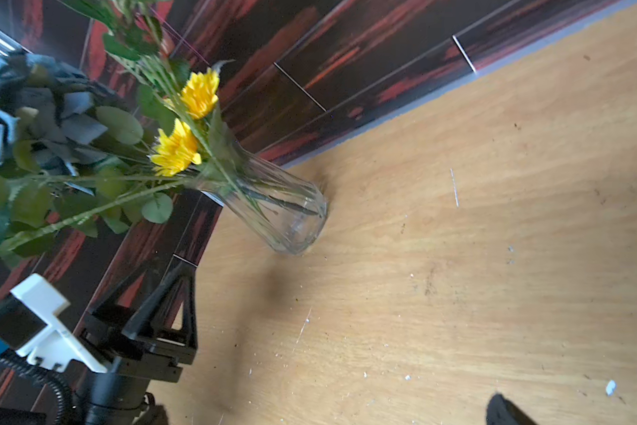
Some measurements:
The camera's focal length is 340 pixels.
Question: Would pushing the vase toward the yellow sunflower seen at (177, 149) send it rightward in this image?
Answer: No.

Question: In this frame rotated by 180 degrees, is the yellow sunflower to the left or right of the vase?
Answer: Right.

